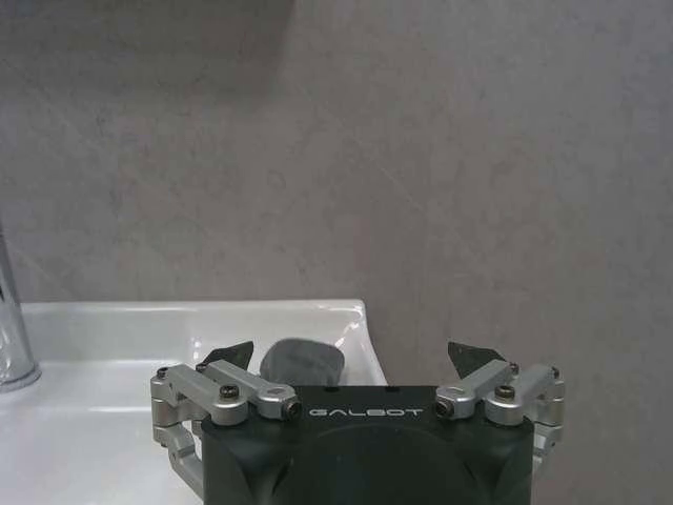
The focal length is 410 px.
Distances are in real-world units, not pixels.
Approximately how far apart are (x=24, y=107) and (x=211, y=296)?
0.974ft

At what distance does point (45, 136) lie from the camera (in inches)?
18.18

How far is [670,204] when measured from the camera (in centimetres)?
56.2

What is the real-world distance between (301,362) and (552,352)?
0.414 metres

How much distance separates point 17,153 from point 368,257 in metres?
0.431

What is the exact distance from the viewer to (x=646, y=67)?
51.2cm

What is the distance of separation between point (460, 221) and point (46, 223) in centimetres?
51.3

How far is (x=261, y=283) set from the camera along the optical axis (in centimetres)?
53.5

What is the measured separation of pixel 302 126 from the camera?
1.618ft

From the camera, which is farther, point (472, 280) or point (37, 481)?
point (472, 280)

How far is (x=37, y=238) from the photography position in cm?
48.8

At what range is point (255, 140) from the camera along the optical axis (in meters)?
0.491

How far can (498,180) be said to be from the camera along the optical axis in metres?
0.535

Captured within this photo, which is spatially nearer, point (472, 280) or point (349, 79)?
point (349, 79)

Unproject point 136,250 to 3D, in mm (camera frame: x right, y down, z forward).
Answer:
(-241, -5, 505)

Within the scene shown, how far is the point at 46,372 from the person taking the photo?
1.564 feet

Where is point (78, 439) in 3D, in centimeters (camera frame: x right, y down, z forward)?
(-25.9, 19.0, 41.6)

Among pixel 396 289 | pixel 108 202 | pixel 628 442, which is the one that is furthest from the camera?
pixel 628 442

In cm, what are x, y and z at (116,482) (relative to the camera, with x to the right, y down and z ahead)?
(-21.5, 22.8, 40.6)

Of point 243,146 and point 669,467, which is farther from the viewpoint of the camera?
point 669,467

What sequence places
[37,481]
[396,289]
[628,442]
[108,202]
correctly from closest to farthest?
[37,481], [108,202], [396,289], [628,442]

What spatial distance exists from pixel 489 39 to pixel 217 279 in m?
0.445

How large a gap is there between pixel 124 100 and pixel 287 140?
0.619 ft
